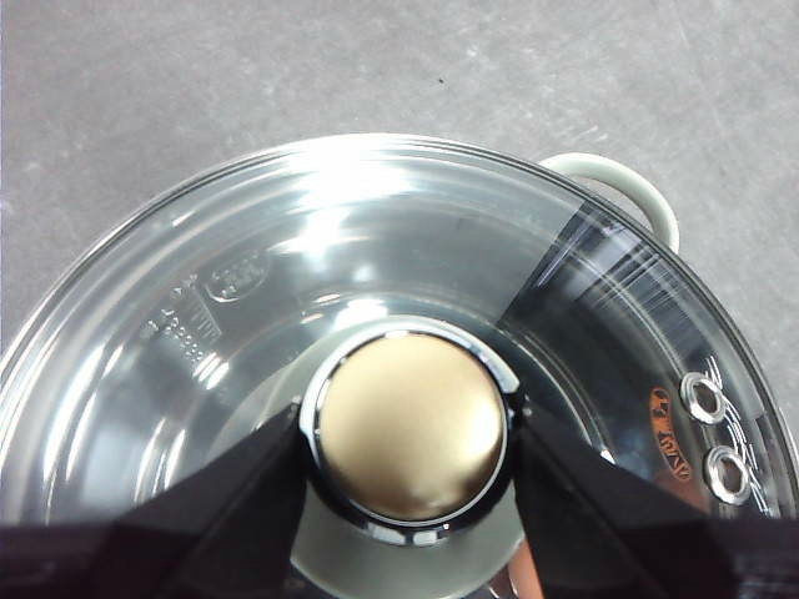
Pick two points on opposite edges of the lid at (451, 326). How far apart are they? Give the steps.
Actual span ≈ 22.7 cm
Edges: (22, 330), (729, 324)
Span in pixels = √((729 - 22)² + (330 - 324)²) = 707 px
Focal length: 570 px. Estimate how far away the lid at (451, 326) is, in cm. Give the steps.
Depth = focal length · actual span / span in pixels = 570 · 22.7 / 707 = 18.3 cm
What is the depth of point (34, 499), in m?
0.165
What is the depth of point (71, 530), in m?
0.057
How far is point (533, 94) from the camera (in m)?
0.422
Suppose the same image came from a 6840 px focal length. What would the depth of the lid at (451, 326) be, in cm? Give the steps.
Depth = focal length · actual span / span in pixels = 6840 · 22.7 / 707 = 219.6 cm
